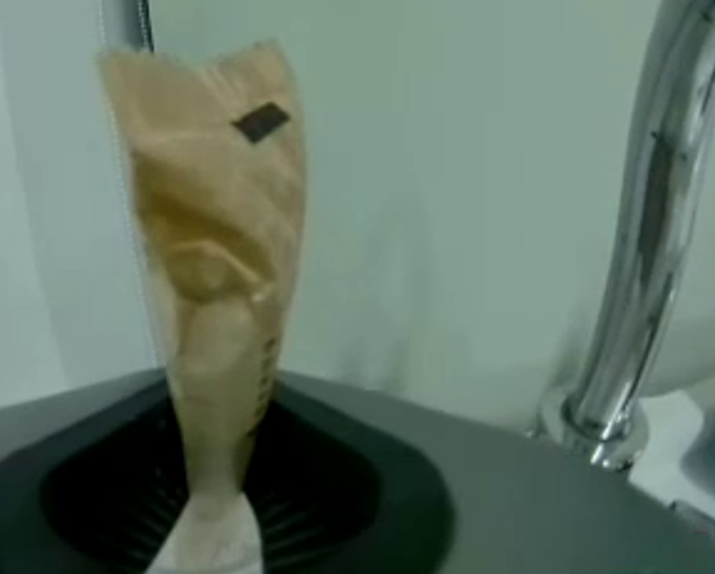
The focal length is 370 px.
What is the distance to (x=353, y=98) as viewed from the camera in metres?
0.269

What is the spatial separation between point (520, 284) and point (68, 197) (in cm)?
36.9

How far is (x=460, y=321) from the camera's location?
0.353 m

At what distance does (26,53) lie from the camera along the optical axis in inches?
5.23

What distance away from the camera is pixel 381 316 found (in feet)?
1.135

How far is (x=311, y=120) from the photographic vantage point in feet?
0.897

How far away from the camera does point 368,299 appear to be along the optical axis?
1.110ft

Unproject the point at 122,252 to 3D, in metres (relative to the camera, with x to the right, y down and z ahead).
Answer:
(-0.190, -0.021, 0.269)

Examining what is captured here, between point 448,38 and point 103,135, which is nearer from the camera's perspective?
point 103,135

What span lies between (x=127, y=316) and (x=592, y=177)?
412 mm

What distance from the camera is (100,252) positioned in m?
0.238

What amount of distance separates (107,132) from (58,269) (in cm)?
12.6

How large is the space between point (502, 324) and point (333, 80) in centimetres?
25.9

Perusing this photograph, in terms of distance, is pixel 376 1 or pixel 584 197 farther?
pixel 584 197

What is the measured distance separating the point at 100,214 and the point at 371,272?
22.6 cm

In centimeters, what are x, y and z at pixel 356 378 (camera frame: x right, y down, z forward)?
(0.0, 8.7, 37.1)

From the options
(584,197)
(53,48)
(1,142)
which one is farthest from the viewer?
(584,197)

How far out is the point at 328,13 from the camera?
241 mm

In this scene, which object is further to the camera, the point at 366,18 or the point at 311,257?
the point at 311,257

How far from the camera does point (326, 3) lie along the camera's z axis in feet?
0.779

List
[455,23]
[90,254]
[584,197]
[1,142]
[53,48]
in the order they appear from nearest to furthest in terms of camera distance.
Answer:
1. [1,142]
2. [53,48]
3. [90,254]
4. [455,23]
5. [584,197]

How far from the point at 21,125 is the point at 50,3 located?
99mm

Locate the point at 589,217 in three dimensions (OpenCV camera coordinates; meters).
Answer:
(0.208, -0.051, 0.326)
